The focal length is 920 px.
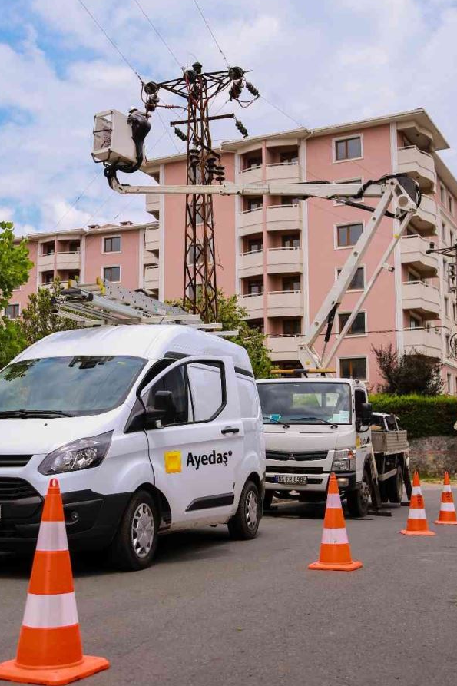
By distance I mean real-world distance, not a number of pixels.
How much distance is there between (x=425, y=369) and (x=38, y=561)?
1669 inches

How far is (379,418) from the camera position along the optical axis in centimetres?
1851

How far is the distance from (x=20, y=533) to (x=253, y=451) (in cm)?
405

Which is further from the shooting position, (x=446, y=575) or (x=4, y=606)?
(x=446, y=575)

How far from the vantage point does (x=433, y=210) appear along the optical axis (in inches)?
2046

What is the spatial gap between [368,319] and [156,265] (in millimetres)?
17650

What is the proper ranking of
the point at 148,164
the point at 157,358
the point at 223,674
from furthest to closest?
1. the point at 148,164
2. the point at 157,358
3. the point at 223,674

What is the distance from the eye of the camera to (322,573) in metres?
8.22

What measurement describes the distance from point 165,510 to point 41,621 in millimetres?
4284

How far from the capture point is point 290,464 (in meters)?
15.5

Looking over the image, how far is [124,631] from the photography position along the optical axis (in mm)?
5636

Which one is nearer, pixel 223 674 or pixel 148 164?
pixel 223 674

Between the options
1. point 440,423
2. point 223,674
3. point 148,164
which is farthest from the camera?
point 148,164

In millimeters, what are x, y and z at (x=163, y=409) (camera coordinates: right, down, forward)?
(-610, 624, 8665)

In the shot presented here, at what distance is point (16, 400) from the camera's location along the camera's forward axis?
8833 mm

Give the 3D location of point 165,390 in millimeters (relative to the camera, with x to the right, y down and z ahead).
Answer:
(-620, 468, 9023)

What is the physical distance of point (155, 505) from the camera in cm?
857

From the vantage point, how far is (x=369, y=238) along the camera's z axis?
22407mm

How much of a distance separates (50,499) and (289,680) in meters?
1.52

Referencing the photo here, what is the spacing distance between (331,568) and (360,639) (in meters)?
2.84

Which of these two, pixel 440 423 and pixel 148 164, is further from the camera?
pixel 148 164

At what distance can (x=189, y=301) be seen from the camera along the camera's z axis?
30642 millimetres

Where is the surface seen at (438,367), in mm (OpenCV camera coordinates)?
(11268, 1317, 49453)
